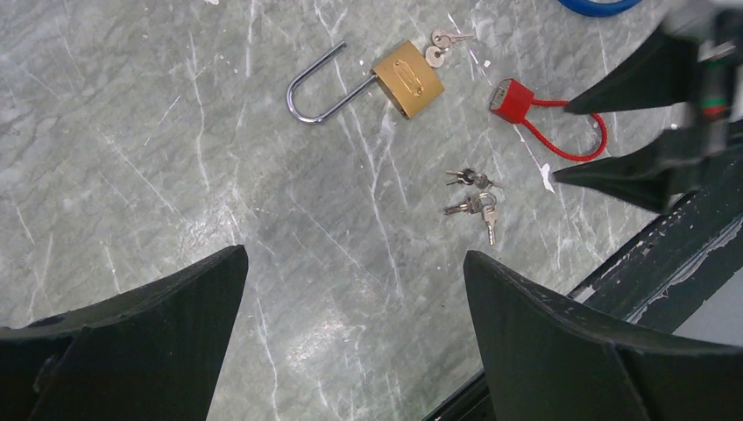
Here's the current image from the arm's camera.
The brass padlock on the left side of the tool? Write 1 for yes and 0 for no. 0
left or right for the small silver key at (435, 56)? Right.
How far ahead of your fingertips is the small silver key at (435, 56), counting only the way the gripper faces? 26.3cm.
